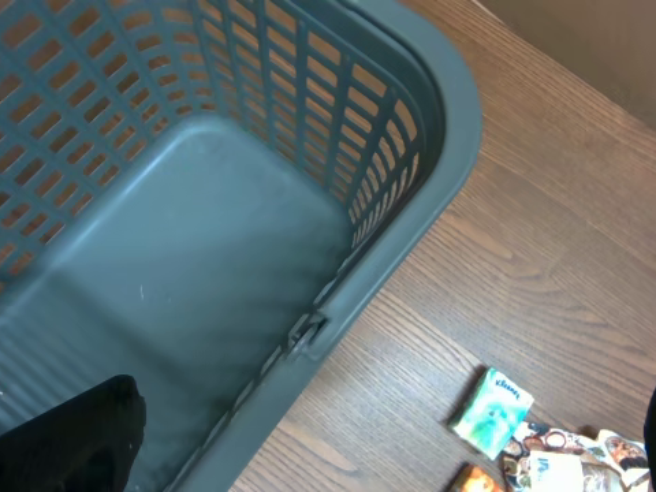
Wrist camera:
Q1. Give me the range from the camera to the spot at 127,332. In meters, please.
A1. Roughly 0.442m.

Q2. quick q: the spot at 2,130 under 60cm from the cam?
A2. Yes

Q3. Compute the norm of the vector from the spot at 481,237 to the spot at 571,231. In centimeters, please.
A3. Close to 11.2cm.

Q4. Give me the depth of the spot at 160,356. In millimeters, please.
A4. The spot at 160,356 sits about 437mm away.

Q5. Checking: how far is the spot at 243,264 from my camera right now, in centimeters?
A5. About 45.7cm.

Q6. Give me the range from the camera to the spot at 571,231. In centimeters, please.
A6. It's about 49.8cm away.

